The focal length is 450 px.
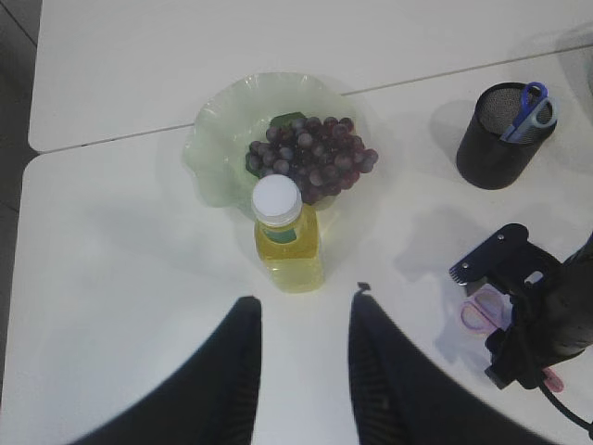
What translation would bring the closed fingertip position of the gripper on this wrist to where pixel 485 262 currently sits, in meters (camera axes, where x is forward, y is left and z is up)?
(0.282, -0.162, -0.013)

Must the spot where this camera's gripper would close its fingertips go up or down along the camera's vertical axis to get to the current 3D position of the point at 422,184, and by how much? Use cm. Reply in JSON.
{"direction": "up", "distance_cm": 6.5}

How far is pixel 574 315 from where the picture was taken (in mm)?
332

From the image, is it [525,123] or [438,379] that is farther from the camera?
[525,123]

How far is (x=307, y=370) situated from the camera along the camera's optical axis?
0.503 metres

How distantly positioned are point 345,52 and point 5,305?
2.957 feet

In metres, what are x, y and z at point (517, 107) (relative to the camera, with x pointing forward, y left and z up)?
(0.525, -0.252, 0.115)

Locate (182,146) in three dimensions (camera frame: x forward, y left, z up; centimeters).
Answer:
(64.7, 16.2, 8.7)

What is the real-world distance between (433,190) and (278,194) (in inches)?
11.02

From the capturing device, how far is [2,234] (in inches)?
43.96

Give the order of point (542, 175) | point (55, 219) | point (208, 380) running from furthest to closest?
point (55, 219)
point (542, 175)
point (208, 380)

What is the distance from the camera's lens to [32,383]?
1.751 ft

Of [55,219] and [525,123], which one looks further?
[55,219]

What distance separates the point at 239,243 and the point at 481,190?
30.9 centimetres

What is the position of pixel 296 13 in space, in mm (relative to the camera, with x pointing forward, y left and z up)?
(727, 1, 308)

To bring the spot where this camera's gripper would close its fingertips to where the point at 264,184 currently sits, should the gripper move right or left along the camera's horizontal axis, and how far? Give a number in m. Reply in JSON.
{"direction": "left", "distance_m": 0.029}

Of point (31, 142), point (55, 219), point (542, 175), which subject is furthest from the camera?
point (31, 142)

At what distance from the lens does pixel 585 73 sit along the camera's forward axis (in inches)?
24.49

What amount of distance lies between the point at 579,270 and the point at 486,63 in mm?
415

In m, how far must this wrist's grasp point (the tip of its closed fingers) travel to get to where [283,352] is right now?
0.414

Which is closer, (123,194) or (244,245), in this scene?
(244,245)

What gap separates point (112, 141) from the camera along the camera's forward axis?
2.183 feet

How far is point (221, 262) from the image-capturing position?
567 mm

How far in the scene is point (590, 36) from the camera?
0.646 m

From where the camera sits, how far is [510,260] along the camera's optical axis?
0.392 metres

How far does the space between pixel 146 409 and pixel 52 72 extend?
0.799m

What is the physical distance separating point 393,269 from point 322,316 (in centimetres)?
10.0
